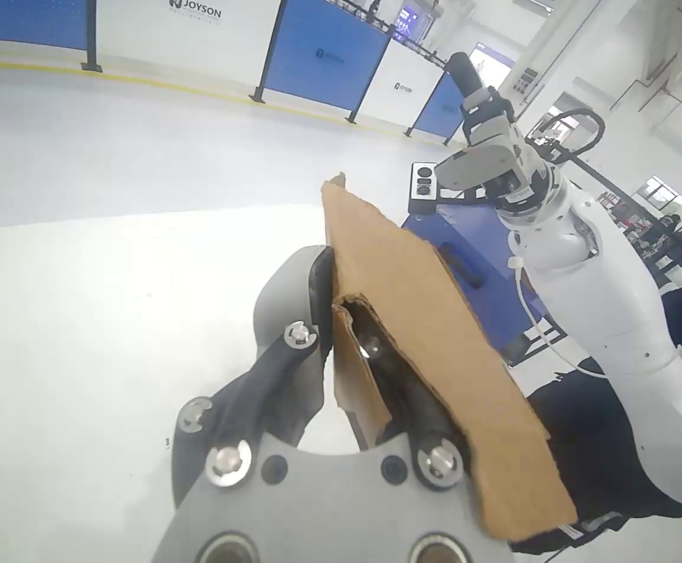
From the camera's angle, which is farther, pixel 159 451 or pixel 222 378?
pixel 222 378

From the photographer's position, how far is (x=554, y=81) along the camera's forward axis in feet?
14.267

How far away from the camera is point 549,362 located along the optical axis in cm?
206.0

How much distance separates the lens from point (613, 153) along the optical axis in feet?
16.518

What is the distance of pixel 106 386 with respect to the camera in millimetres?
319

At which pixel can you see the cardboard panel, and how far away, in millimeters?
(426,340), 84 millimeters

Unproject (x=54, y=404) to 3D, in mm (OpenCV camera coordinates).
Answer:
(-312, 135, 285)

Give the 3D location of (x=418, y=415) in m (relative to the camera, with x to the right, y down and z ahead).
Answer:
(0.019, 0.033, 0.071)

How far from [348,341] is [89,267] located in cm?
48.1

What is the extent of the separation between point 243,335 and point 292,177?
2079 millimetres

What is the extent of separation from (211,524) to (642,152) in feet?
25.106

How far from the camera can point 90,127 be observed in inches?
64.43

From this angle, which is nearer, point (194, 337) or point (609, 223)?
point (609, 223)

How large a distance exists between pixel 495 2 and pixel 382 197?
17.691 feet

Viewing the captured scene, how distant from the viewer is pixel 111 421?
0.300m

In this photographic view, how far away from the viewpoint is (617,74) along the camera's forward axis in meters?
4.722

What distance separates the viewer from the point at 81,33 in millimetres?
1864
